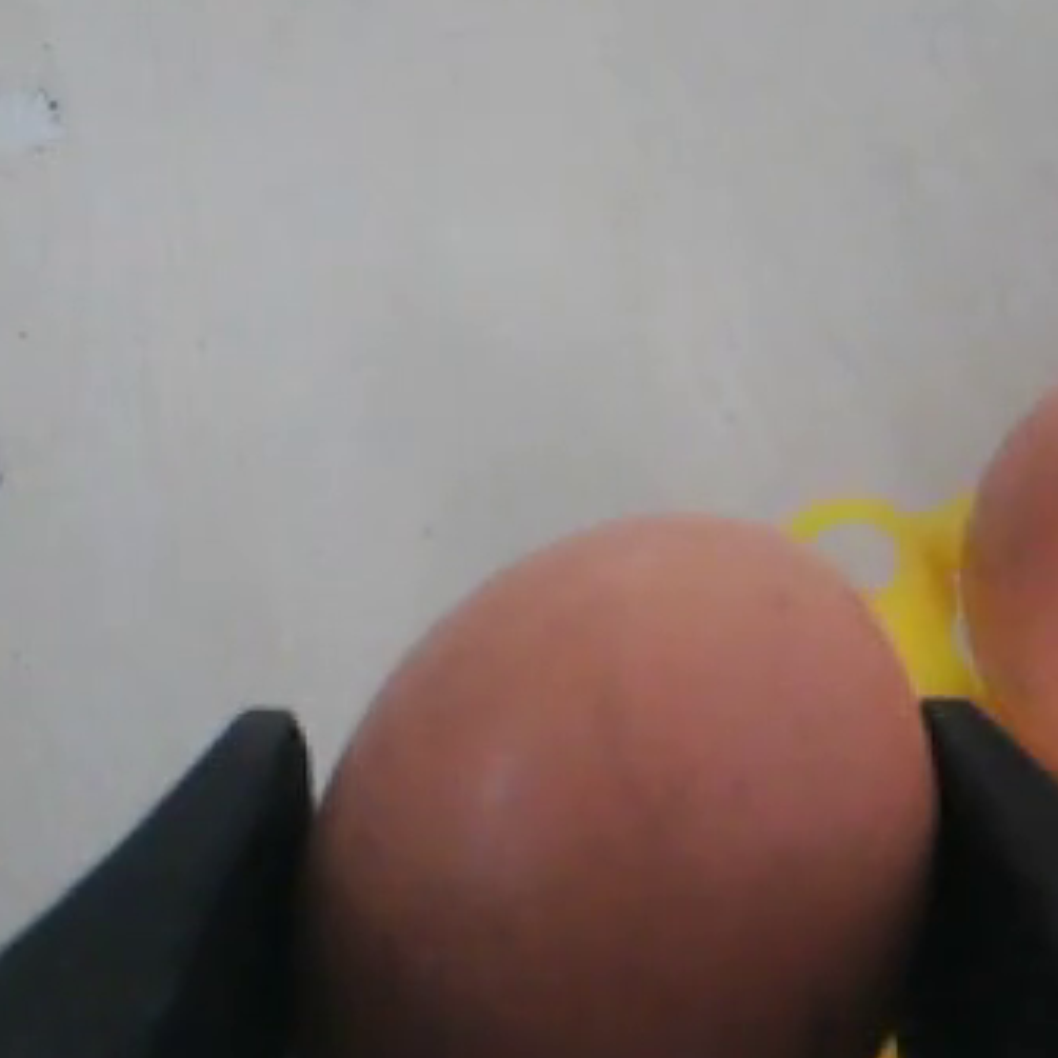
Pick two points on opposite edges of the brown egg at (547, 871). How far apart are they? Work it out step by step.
Real size ≈ 3.9 cm
Edges: (307, 871), (926, 871)
Apparent size = 926 - 307 = 619 px
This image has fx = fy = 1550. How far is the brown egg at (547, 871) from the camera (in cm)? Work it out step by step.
Depth = focal length × real size / apparent size = 1550 × 3.9 / 619 = 9.8 cm
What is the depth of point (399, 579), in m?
0.22
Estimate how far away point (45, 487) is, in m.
0.24
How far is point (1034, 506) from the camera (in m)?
0.14
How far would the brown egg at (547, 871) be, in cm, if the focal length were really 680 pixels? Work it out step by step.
Depth = focal length × real size / apparent size = 680 × 3.9 / 619 = 4.3 cm
